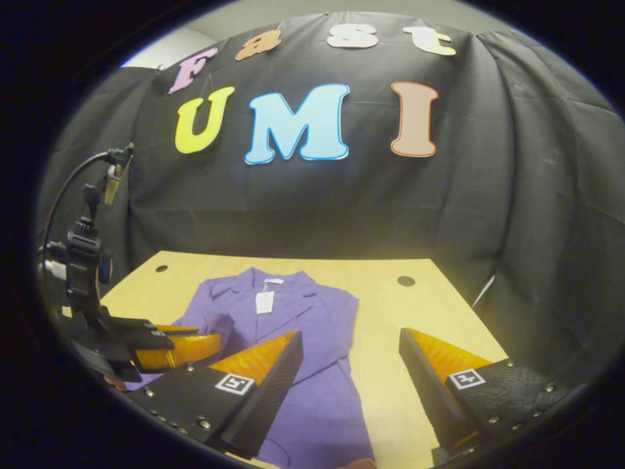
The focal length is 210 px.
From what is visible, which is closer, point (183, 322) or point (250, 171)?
point (183, 322)

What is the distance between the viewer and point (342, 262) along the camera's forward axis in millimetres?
658

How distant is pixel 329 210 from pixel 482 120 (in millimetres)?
636

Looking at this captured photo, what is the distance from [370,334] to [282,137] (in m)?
0.654

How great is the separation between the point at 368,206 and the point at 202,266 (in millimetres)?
603

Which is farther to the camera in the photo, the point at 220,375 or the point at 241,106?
the point at 241,106

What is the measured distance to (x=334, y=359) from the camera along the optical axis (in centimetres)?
28.4

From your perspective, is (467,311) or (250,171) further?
(250,171)

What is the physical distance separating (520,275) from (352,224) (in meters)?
0.589

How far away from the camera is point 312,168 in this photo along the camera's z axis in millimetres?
616

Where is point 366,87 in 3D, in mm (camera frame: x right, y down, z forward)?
(141, -531, 490)

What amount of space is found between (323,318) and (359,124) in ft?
1.979

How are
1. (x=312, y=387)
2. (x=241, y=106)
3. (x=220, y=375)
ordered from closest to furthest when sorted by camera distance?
(x=220, y=375) → (x=312, y=387) → (x=241, y=106)

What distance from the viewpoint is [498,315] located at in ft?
1.457

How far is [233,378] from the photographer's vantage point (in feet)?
0.228

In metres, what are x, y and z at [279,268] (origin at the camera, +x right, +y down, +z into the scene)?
(-0.105, 0.117, 0.641)

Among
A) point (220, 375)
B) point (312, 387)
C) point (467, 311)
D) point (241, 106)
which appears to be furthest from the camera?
point (241, 106)

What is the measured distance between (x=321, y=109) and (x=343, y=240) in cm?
49.0

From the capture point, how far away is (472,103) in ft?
1.308

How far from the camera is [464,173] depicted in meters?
0.512

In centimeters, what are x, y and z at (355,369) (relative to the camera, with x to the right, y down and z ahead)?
(6.1, 25.7, 27.7)

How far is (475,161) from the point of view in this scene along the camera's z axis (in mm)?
473

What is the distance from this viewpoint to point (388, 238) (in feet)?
2.181
